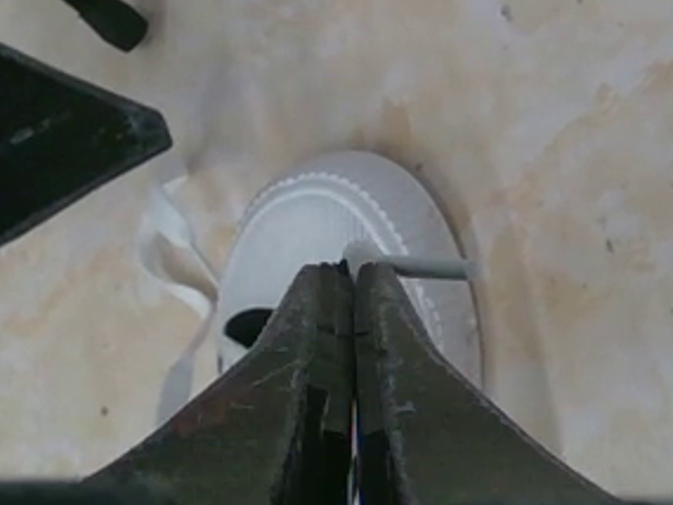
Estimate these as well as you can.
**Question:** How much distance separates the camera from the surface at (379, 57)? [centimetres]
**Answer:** It's about 36.0 cm away.

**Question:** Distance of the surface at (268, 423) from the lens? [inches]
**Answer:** Looks like 3.5 in.

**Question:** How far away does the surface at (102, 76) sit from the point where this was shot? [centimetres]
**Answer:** Around 44.8 cm.

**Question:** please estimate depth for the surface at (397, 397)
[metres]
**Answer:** The camera is 0.095 m from the surface at (397, 397).

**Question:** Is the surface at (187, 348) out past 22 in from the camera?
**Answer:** nope

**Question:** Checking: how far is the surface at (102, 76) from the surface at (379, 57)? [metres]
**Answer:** Around 0.147 m, point to point.

